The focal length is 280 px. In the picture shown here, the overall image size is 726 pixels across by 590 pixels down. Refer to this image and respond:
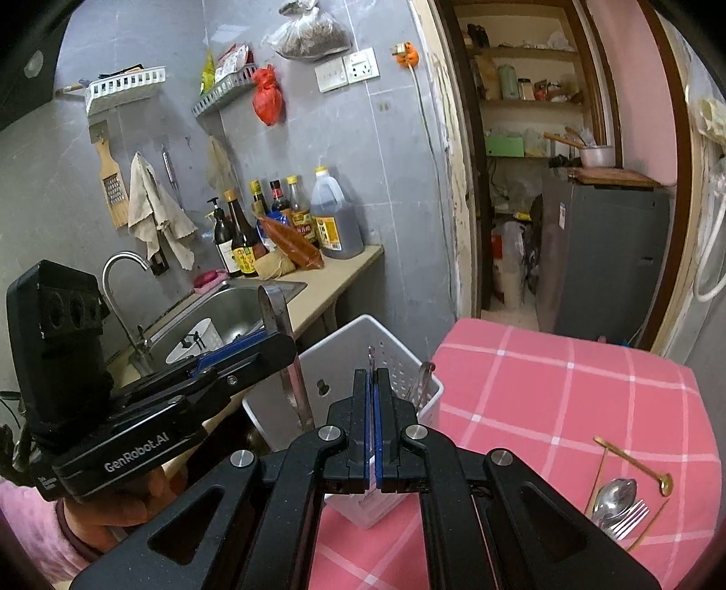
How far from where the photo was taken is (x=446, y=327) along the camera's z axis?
840 mm

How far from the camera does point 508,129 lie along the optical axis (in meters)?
1.363

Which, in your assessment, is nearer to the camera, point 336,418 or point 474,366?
point 336,418

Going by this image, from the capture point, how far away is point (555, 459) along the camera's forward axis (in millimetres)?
213

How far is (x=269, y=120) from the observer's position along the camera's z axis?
0.623m

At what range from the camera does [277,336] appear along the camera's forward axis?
136mm

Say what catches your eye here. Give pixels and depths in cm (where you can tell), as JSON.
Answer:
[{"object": "fork", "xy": [629, 522]}, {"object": "large brown jug", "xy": [336, 218], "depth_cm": 67.5}, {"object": "tabletop", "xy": [567, 400], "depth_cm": 25.6}, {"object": "sauce bottles", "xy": [245, 236], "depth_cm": 72.8}, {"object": "small gold spoon", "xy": [635, 463]}, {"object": "sink", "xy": [236, 309], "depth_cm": 77.8}]

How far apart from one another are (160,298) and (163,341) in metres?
0.176

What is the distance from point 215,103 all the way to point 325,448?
99.8 centimetres

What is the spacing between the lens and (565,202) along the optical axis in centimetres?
78.0

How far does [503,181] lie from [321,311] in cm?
165.3

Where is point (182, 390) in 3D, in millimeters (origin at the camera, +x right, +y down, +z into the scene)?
(-79, 37, 99)

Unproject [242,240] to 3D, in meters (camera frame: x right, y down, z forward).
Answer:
(-0.349, -0.189, 0.732)

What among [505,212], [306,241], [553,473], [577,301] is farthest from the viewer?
[505,212]

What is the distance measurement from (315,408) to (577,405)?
296 mm

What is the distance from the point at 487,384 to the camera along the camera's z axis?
1.044ft

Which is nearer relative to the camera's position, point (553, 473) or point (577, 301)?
point (553, 473)

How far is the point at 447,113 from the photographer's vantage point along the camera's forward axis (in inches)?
19.82
